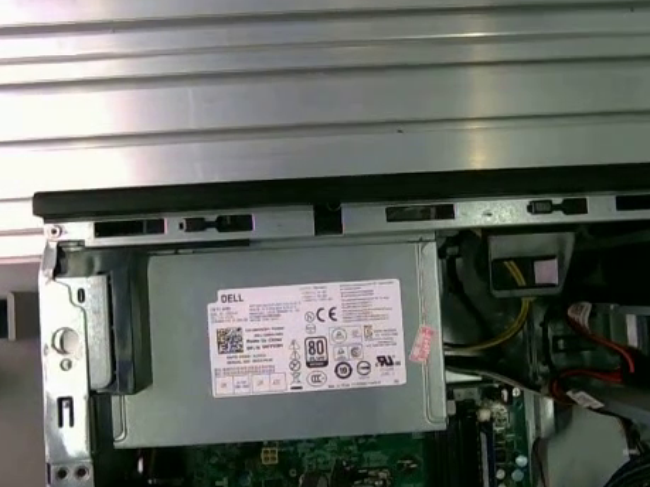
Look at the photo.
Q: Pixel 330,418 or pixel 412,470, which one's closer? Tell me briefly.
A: Looks like pixel 330,418.
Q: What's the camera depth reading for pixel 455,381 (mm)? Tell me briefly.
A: Roughly 371 millimetres from the viewpoint.
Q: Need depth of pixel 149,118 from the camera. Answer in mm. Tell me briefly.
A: Estimated at 385 millimetres.
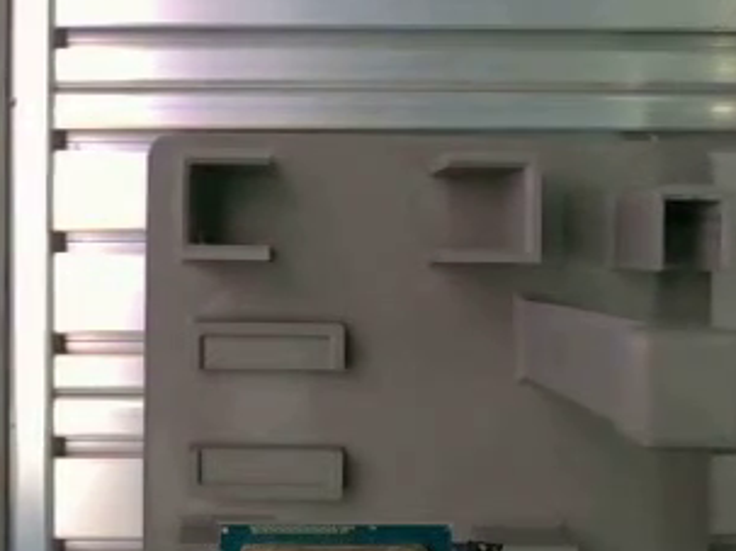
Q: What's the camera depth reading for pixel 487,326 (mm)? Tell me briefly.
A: Roughly 377 millimetres from the viewpoint.
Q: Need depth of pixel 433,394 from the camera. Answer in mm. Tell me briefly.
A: Estimated at 376 millimetres.
